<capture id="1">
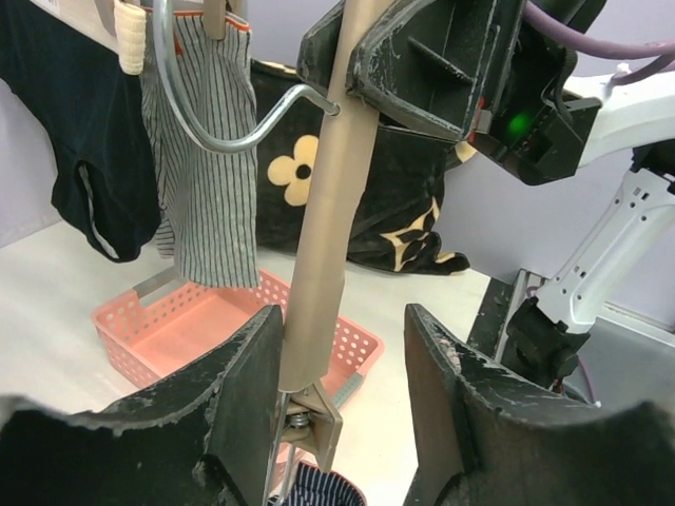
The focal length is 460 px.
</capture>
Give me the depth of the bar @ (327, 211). 147 mm
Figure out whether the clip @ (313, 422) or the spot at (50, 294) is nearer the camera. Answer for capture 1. The clip @ (313, 422)
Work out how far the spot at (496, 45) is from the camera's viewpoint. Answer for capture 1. 186 mm
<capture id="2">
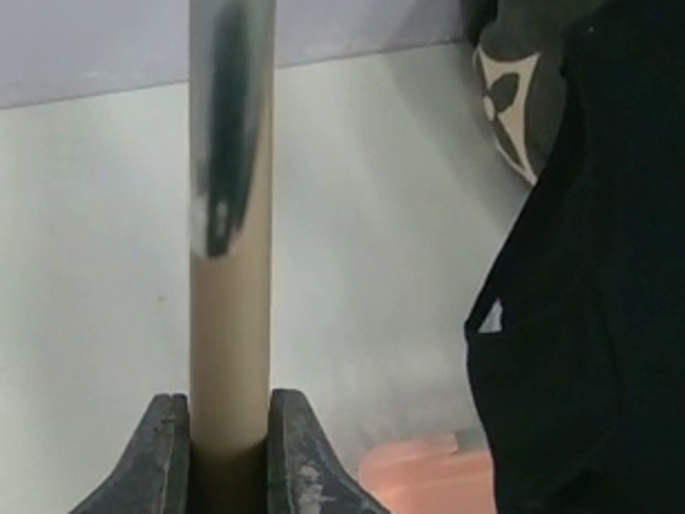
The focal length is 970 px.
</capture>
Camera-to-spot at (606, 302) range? 362 mm
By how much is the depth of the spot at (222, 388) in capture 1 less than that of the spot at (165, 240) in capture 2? 552 mm
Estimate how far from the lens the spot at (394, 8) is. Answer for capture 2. 719 mm
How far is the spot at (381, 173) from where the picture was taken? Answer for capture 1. 729 mm
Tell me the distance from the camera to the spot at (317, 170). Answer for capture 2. 702 mm
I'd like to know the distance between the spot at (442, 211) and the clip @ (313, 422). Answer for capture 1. 786 mm
